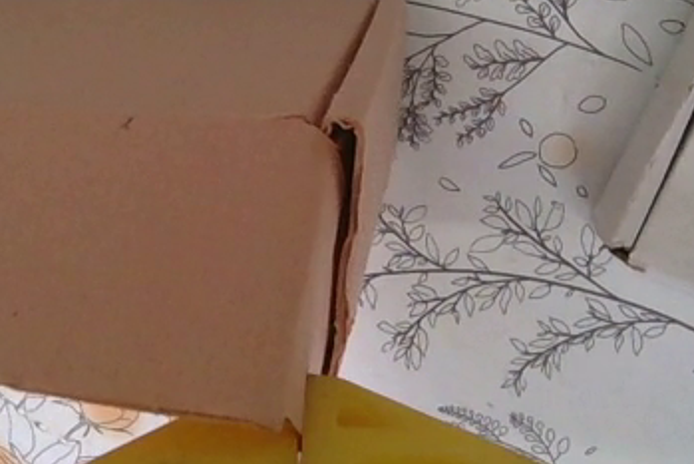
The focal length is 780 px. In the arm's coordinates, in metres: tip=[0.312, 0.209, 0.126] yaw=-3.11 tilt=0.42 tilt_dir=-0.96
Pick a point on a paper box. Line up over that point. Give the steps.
Paper box: pixel (4, 186)
Where the gripper would land: (394, 223)
Gap right in the image ≈ -0.035 m
Gap up in the image ≈ 0.028 m
Image right, in the arm's axes = (cos(yaw), sin(yaw)) = (cos(-3.11), sin(-3.11)) = (-1.000, -0.032)
Image up, in the arm's axes = (-sin(yaw), cos(yaw)) = (0.032, -1.000)
Move = gap right · image right + gap up · image up = -0.035 · (-1.000, -0.032) + 0.028 · (0.032, -1.000) = (0.036, -0.027) m
Target = tip + move = (0.312, 0.209) + (0.036, -0.027) = (0.348, 0.182) m
Distance to move = √(0.036² + (-0.027)²) = 0.045 m
Lined up before moving (within 0.02 m)? 0.045 ≥ 0.02, so no
